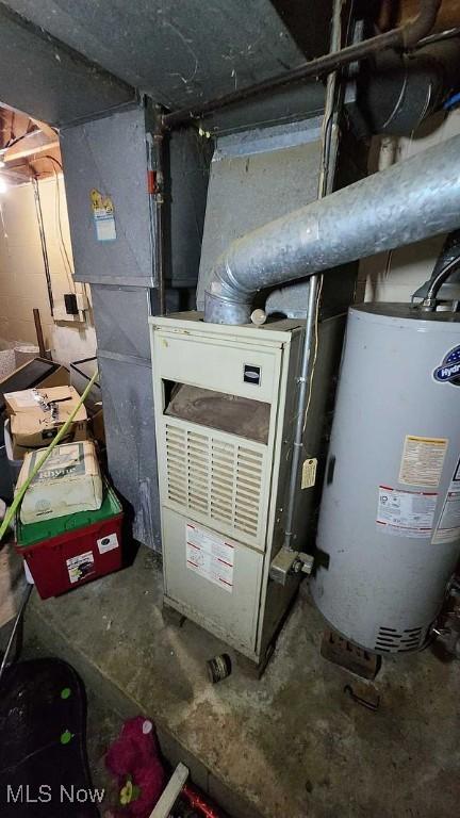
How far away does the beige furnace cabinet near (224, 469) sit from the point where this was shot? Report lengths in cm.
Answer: Roughly 128.2 cm
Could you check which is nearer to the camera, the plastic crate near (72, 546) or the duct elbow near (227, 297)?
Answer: The duct elbow
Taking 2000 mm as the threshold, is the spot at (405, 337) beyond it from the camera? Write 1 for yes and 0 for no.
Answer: 0
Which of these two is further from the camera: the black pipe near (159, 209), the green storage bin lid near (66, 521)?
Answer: The green storage bin lid
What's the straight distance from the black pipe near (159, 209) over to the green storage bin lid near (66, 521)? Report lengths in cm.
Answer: Roughly 131.6 cm
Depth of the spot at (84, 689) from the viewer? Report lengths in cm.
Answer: Roughly 155.5 cm
